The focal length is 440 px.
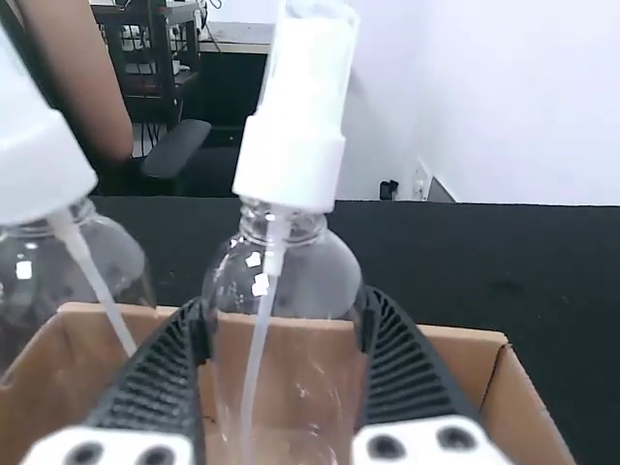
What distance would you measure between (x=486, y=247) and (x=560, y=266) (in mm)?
40

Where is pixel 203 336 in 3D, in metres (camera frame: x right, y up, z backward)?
(-0.026, -0.028, -0.114)

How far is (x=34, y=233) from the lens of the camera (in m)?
0.098

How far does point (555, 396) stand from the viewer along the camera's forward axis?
18.2cm

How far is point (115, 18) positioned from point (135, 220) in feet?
3.443

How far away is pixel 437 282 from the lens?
242 mm

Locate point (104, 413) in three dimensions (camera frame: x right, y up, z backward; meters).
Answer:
(-0.037, -0.035, -0.083)

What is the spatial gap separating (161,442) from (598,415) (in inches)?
6.97

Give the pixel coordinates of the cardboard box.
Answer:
(465, 343)

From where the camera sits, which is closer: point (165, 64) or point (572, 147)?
point (572, 147)

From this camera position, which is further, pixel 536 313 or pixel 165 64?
pixel 165 64

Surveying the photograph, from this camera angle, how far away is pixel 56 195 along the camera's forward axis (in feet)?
0.310

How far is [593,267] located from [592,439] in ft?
0.396

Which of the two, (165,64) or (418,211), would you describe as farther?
(165,64)

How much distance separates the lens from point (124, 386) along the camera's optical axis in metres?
0.089

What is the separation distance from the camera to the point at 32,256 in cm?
10.0

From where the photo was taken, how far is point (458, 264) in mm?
255

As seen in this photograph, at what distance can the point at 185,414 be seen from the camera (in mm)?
84

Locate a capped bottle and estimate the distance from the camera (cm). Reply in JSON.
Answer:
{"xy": [282, 276], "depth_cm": 10.6}
